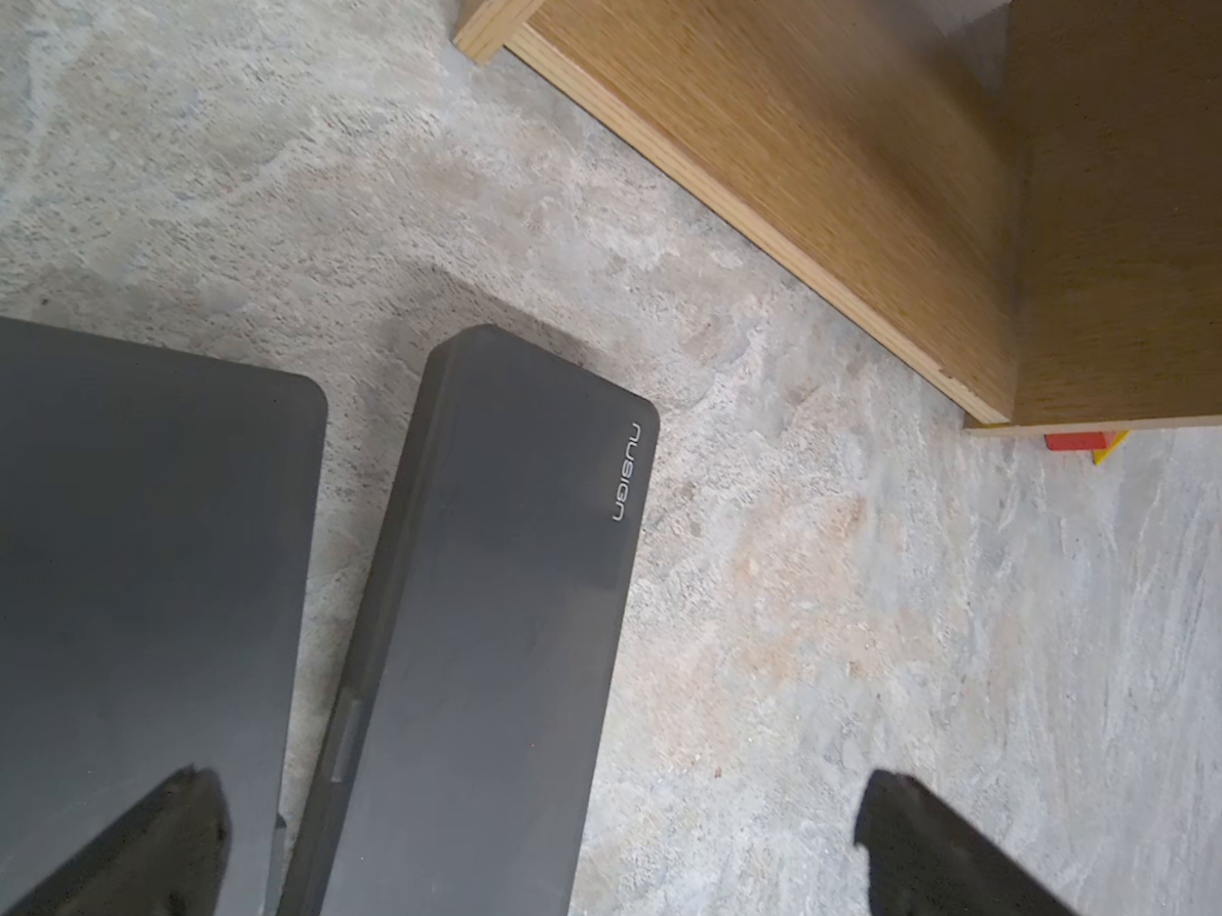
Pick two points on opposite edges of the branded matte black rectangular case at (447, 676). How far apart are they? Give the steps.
Real size ≈ 7.0 cm
Opposite edges: (349, 653), (603, 713)
Size in pixels = √((603 − 349)² + (713 − 653)²) = 261 px
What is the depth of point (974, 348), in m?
0.319
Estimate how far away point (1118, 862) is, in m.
0.430
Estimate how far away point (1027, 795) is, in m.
0.367
